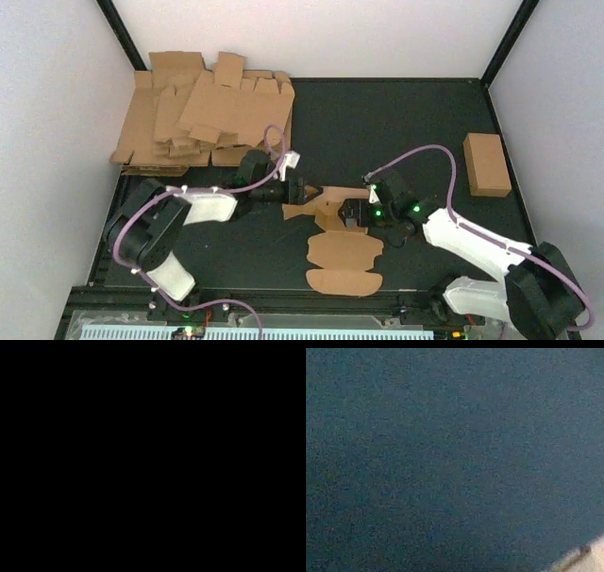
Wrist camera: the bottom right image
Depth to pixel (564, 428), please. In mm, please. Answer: Pixel (564, 428) sits about 317 mm away.
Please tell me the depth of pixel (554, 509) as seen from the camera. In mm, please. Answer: I'd say 280 mm.
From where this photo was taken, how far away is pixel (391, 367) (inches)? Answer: About 8.7 in.
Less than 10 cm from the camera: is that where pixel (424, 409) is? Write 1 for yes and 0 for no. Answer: 0
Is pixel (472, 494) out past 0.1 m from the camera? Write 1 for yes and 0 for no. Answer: 1
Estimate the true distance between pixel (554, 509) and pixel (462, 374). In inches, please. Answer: Somewhere around 4.0 in.
